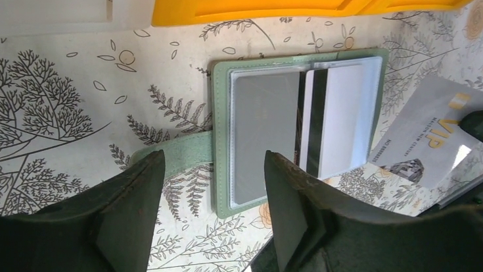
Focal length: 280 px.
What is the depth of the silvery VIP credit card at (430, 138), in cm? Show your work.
True span ≈ 8.3 cm
Endpoints: (403, 177), (468, 87)
Span in the image = √((468 − 403)² + (177 − 87)²) = 111 px
Depth = focal length × true span / span in the image = 280 × 8.3 / 111 = 20.9 cm
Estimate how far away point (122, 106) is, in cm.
14.6
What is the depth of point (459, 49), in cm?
29.3
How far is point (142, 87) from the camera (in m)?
0.15
